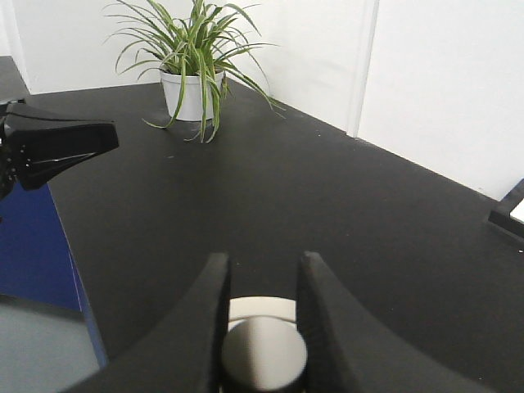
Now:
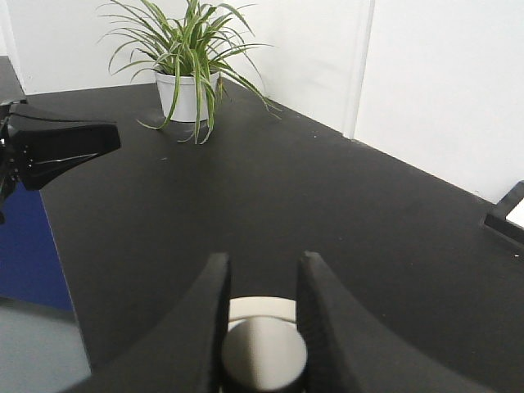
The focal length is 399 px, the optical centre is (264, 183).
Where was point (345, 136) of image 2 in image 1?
[349, 134]
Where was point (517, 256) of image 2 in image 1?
[521, 252]
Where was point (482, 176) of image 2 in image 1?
[486, 174]
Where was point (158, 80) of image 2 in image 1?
[163, 80]
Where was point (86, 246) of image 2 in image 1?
[96, 242]
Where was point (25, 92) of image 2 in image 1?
[31, 92]
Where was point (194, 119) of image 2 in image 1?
[200, 118]
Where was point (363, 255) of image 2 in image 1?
[369, 251]
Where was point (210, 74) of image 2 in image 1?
[215, 73]
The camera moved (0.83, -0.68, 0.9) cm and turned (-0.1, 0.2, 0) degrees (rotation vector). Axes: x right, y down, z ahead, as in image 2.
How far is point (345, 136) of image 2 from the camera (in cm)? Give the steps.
In image 1: (349, 134)
Lens distortion: small
Corrected for the turn = (349, 134) rotated by (0.1, -0.2, 0) degrees = (348, 133)
Shift in x = 348 - 345 = 3 px, too small to triangulate
Depth by eye ~ 108.9 cm
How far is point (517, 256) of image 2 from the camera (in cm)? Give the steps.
In image 1: (521, 252)
Lens distortion: small
Corrected for the turn = (521, 252) rotated by (0.1, -0.2, 0) degrees = (519, 251)
Shift in y = 251 - 256 = -5 px, too small to triangulate
Depth by eye ~ 64.5 cm
